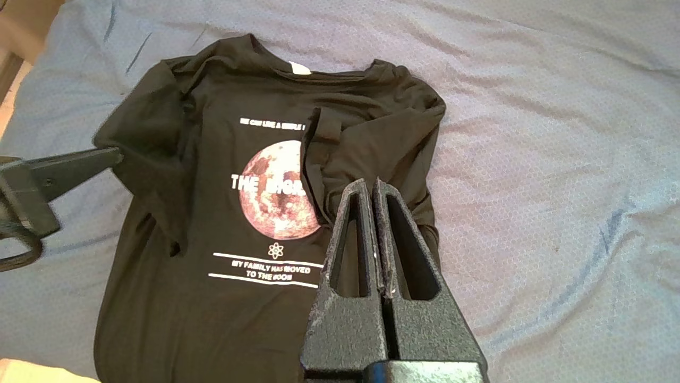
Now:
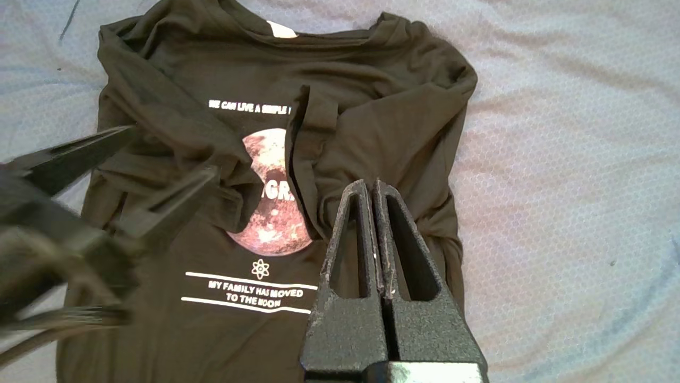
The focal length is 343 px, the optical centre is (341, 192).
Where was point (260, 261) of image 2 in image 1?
[276, 244]
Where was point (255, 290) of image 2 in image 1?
[270, 268]
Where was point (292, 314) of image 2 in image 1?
[301, 288]
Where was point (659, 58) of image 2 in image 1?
[578, 97]
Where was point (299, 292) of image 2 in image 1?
[307, 270]
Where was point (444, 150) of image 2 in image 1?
[422, 159]
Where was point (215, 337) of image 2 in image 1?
[235, 307]
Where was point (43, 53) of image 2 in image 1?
[112, 81]
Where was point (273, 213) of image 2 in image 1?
[287, 205]
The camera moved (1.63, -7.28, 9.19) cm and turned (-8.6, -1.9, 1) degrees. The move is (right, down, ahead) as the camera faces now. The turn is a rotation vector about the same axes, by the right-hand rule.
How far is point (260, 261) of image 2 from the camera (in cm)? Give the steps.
In image 1: (276, 244)
Lens distortion: small
Without the rotation = (276, 244) rotated by (8.6, 1.9, -1) degrees = (289, 193)
Parallax in y = 193 - 261 = -68 px
Pixels from centre = 193 - 192 = 1 px
Depth = (focal length * move down - pixels from centre * move ahead) / parallax = (343 * (-7.28) - 1 * 9.19) / (-68) = (-2497.04 - 9.19) / (-68) = -2506.23 / (-68) = 36.9 cm
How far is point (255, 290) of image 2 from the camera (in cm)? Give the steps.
In image 1: (270, 268)
Lens distortion: small
Without the rotation = (270, 268) rotated by (8.6, 1.9, -1) degrees = (284, 216)
Parallax in y = 216 - 290 = -74 px
Pixels from centre = 216 - 192 = 24 px
Depth = (focal length * move down - pixels from centre * move ahead) / parallax = (343 * (-7.28) - 24 * 9.19) / (-74) = (-2497.04 - 220.56) / (-74) = -2717.6 / (-74) = 36.7 cm
